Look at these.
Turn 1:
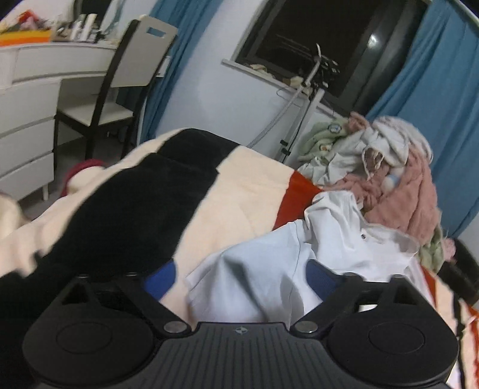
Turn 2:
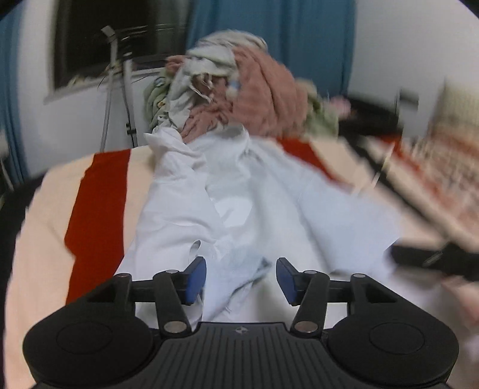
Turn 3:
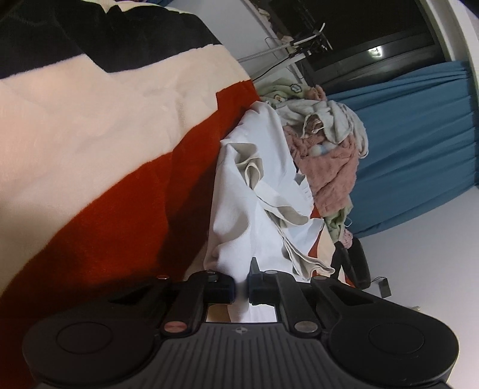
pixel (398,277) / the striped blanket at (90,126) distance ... 212.2 centimeters
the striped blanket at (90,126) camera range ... 11.3 centimeters
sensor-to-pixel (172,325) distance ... 6.1 centimeters
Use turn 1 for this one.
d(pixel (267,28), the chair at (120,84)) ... 110.3 centimeters
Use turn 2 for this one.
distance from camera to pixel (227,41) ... 91.4 centimeters
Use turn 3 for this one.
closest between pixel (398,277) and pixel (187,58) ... Pixel (187,58)
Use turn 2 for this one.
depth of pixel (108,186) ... 26.2 centimeters
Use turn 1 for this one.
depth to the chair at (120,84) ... 75.7 centimeters
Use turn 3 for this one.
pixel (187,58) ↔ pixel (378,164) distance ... 182.6 centimeters
